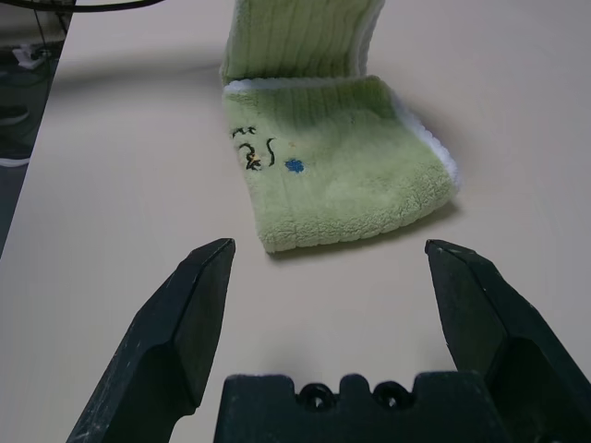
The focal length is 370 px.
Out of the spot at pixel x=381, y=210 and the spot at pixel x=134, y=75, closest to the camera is the spot at pixel x=381, y=210.
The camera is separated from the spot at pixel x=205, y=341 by 9.5 centimeters.
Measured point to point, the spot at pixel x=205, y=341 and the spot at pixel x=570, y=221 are 21.7 centimeters apart.
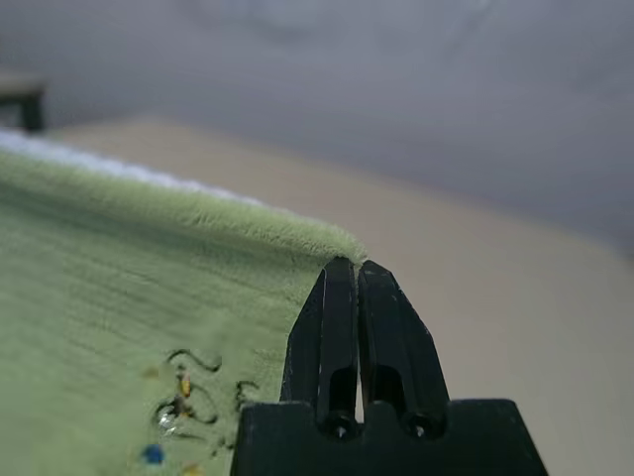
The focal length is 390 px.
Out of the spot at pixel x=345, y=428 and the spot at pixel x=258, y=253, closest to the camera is the spot at pixel x=345, y=428.
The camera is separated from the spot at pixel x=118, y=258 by 15.3 centimeters.
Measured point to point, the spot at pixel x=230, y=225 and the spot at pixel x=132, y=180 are 3.9 centimeters apart.
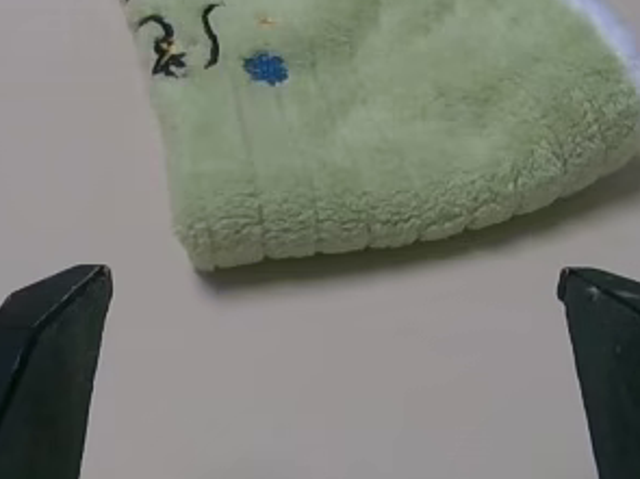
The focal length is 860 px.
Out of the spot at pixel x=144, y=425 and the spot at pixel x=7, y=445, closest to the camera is the spot at pixel x=7, y=445.
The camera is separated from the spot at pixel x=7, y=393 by 8.5 centimeters.
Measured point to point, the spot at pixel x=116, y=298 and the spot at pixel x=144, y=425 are 3.3 centimeters apart.
